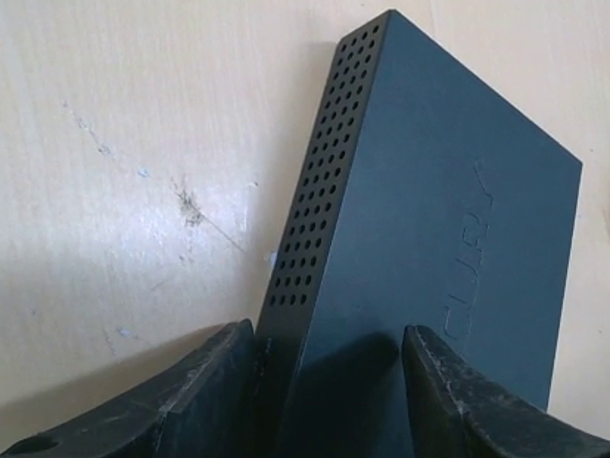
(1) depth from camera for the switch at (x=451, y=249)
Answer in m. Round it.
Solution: 0.16
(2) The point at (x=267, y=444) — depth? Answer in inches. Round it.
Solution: 5
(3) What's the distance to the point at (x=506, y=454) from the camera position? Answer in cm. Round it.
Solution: 6
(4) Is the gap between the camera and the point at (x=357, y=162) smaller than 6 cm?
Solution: No.
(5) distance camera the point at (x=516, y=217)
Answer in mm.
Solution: 178
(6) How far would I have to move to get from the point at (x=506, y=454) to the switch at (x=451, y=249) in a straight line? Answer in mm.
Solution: 104
